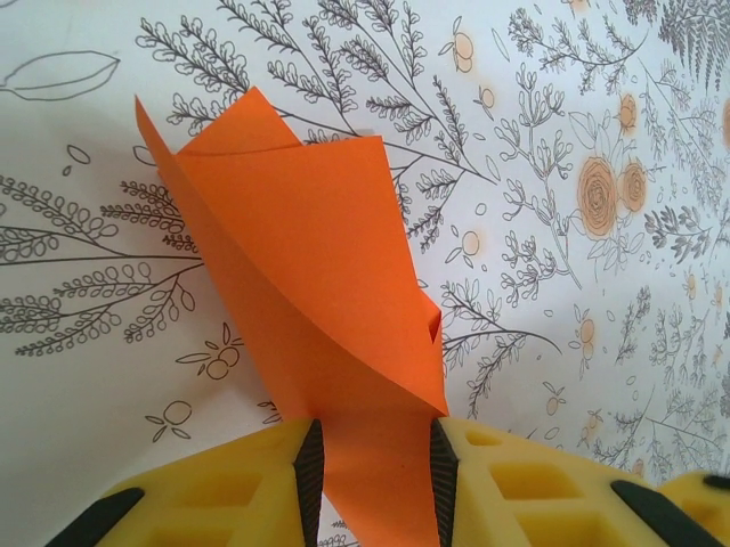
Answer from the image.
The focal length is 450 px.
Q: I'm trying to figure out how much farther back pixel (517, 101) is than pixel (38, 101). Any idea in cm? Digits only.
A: 9.1
